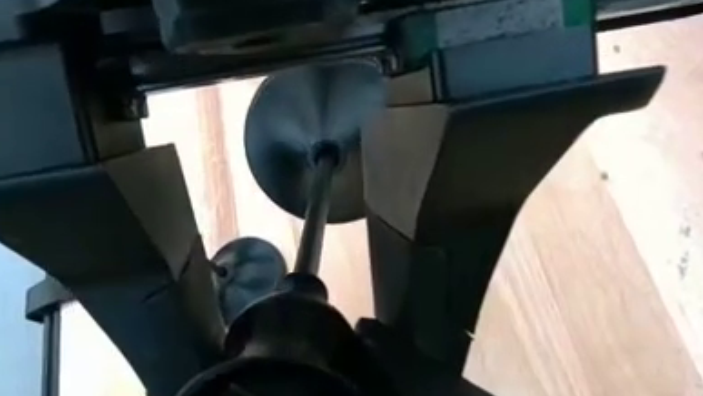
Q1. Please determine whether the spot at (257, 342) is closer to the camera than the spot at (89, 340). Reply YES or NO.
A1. YES

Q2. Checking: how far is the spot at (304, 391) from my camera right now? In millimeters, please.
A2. Roughly 73 millimeters.

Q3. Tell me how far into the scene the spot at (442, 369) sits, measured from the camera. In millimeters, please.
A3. Its depth is about 82 millimeters.

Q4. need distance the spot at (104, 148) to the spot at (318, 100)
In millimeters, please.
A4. Roughly 101 millimeters.

